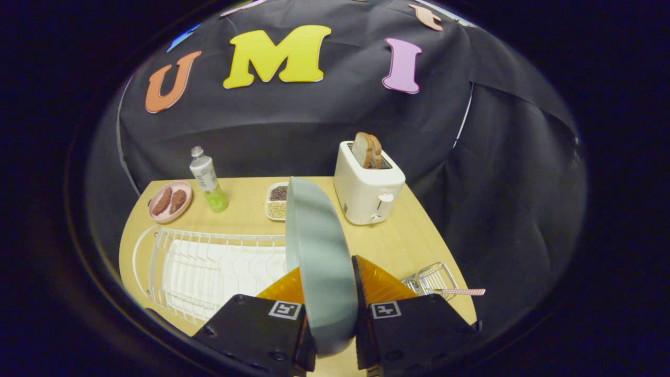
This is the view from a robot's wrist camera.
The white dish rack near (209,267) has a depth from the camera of twenty-six centimetres.
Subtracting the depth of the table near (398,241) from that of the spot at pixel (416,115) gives eighteen centimetres.
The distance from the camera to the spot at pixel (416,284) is twenty-eight centimetres.
